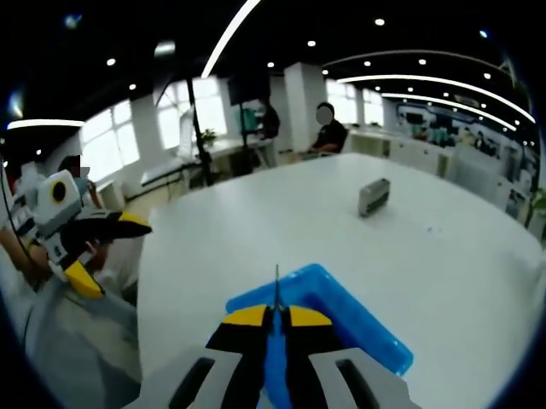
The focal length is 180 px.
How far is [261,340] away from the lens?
63 millimetres

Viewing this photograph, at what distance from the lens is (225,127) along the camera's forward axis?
12.132 feet

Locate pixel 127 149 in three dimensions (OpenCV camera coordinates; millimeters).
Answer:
(-3210, -1474, 2739)

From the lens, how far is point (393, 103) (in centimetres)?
463.9

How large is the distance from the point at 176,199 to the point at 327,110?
196.3 cm

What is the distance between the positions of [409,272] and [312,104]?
155.50 inches

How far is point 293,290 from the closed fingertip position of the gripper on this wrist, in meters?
0.092

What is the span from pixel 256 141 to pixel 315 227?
192.6 centimetres

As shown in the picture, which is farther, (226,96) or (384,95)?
(384,95)

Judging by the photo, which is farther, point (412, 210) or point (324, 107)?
point (324, 107)

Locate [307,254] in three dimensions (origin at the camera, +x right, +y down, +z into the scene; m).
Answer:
(0.055, 0.064, 0.308)

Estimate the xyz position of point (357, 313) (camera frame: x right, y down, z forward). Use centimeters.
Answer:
(8.4, 9.9, 15.3)

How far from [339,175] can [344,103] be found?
5262 mm

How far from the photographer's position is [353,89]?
14.102 ft

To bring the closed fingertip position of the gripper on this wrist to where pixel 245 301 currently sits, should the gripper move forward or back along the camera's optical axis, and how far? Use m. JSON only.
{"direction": "forward", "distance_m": 0.056}

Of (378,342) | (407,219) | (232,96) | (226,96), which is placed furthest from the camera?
(226,96)

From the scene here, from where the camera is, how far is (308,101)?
3173 millimetres

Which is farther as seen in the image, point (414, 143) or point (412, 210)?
point (414, 143)

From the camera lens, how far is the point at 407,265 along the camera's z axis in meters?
0.244

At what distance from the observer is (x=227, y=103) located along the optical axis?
3.475 meters

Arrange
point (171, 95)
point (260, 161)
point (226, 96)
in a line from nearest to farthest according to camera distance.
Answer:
point (260, 161), point (171, 95), point (226, 96)

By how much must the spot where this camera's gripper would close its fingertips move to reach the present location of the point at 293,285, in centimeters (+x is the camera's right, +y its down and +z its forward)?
(1.7, 2.1, 8.3)

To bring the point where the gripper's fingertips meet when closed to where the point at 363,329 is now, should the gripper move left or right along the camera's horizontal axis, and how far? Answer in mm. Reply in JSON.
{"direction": "right", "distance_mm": 87}

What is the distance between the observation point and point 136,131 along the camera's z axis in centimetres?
269.9

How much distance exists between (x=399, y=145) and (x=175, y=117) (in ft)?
13.754

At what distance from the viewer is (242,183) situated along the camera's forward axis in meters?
0.677

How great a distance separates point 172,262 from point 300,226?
280 mm
